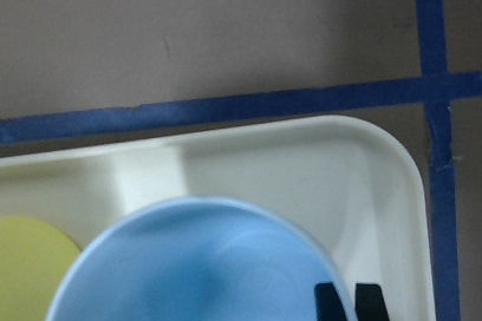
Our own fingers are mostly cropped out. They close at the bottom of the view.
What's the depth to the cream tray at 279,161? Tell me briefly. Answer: Roughly 8.5 inches from the viewpoint.
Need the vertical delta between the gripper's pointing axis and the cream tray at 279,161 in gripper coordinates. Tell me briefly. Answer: A correction of 1.4 inches up.
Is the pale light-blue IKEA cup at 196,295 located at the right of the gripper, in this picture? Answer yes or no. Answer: no
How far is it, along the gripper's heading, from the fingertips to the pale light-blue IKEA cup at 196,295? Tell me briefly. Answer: 1.4 inches ahead.
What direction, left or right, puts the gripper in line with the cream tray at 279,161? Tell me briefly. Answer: Easy: left.
